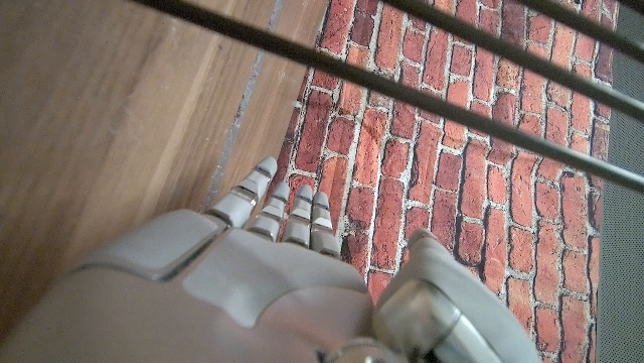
**Checking: how far is point (361,270) from my camera right now in m? Reply in plain English.**
0.454 m or so.

**Straight-line distance, point (76,87) to point (474,18) in m? Reply in plain English.**
About 0.838 m, straight-line.

**camera to point (382,258) distance pls
In m, please. Reply in plain English.**
Maybe 0.470 m.

